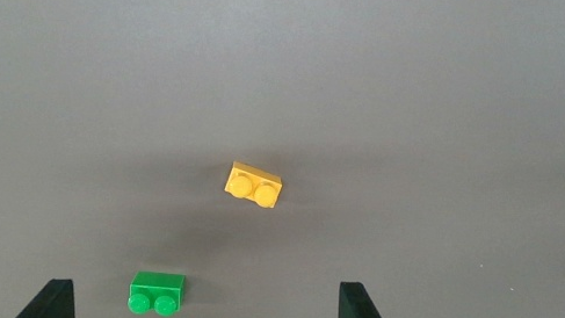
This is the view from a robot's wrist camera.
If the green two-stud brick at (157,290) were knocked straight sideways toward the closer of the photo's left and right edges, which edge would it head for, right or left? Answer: Left
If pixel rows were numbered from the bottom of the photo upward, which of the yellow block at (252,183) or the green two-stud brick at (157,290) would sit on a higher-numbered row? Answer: The yellow block
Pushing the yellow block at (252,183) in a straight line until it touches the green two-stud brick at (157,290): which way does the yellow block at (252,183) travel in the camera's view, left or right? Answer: Left
